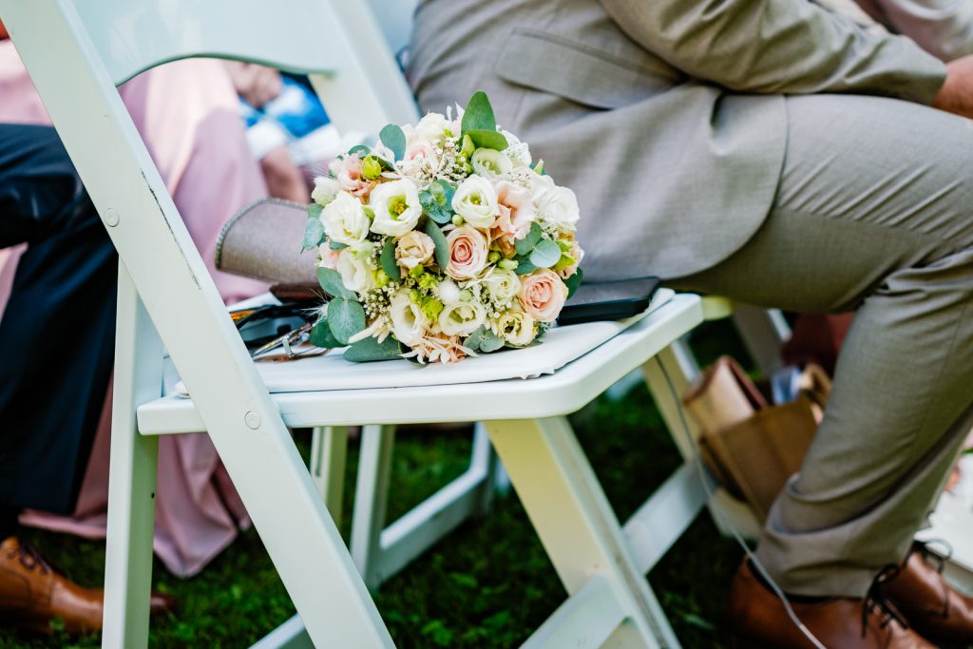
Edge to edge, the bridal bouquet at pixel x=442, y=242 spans 0.200 metres.
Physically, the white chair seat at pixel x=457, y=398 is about 0.414 metres in length.
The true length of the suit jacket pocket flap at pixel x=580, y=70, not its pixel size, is 0.166 metres.
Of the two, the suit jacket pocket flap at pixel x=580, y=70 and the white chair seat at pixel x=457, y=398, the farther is the suit jacket pocket flap.
